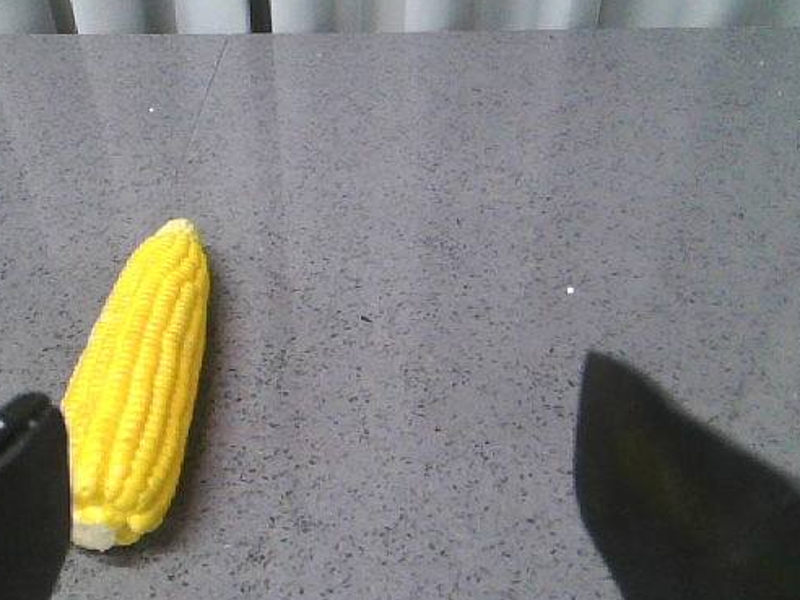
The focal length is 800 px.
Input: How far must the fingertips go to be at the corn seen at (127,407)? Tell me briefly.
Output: The corn seen at (127,407) lies roughly 198 mm from the fingertips.
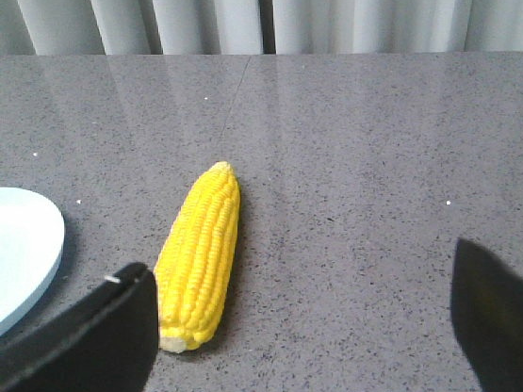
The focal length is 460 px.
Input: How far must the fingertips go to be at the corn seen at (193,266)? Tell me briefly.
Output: The corn seen at (193,266) lies roughly 202 mm from the fingertips.
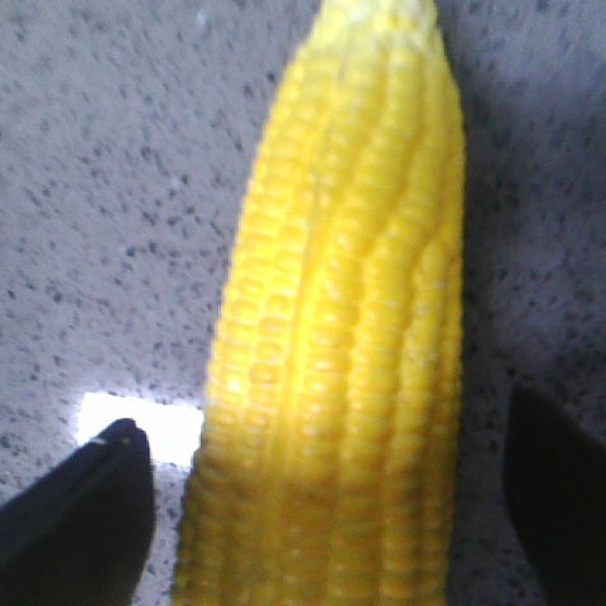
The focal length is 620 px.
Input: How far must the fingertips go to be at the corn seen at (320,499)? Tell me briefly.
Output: The corn seen at (320,499) lies roughly 17 mm from the fingertips.
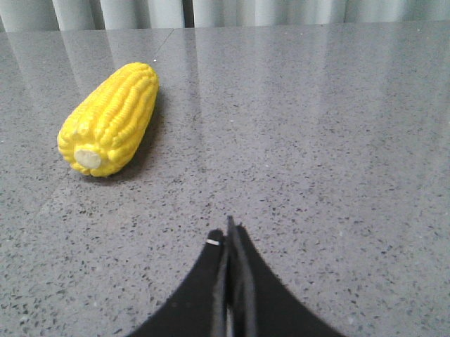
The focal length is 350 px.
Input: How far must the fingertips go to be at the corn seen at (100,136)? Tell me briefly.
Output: The corn seen at (100,136) lies roughly 145 mm from the fingertips.
